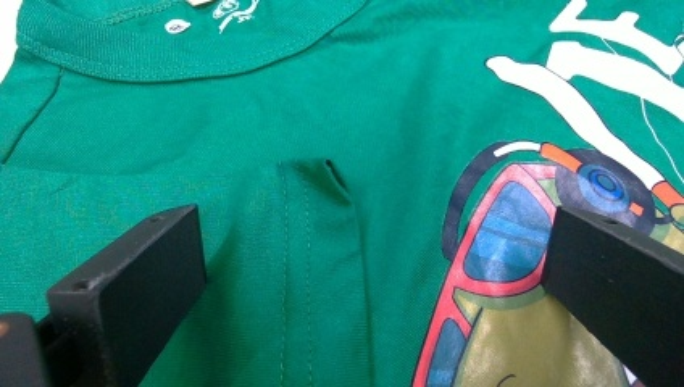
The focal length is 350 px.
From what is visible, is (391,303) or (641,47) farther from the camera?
(641,47)

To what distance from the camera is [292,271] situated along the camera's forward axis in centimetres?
8.5

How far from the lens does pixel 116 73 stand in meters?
0.120

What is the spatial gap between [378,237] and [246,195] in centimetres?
3.7

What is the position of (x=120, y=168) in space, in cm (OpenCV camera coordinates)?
(-6.4, -0.7, 10.1)

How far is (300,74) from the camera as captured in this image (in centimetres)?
13.0

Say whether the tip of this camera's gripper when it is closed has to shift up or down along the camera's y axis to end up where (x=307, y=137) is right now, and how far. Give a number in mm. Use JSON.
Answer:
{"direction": "up", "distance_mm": 24}

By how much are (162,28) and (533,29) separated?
14.6 centimetres

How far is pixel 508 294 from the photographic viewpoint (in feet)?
0.291

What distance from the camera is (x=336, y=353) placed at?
0.254 ft

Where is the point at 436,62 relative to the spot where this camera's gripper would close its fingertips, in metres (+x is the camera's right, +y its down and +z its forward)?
(0.026, -0.057, 0.018)

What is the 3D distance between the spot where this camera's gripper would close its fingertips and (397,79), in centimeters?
5.2

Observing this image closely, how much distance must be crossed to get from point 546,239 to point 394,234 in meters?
0.039

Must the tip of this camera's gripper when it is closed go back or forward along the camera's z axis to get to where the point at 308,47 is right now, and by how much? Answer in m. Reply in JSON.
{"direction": "forward", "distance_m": 0.021}

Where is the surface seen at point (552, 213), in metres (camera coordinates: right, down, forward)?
(0.061, 0.006, 0.101)

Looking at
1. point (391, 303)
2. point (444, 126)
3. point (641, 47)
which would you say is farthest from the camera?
point (641, 47)

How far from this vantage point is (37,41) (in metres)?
0.125

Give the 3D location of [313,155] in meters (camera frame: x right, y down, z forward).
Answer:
(-0.008, -0.011, 0.102)

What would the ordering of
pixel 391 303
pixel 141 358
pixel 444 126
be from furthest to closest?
pixel 444 126 → pixel 391 303 → pixel 141 358

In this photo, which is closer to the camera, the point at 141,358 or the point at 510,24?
the point at 141,358

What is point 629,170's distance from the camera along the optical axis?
4.32 inches

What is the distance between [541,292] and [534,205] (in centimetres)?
3.0

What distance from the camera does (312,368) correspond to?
0.250ft

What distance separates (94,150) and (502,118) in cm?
13.0

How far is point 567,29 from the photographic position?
138mm

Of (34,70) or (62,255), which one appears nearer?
(62,255)

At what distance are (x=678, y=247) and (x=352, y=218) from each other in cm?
9.3
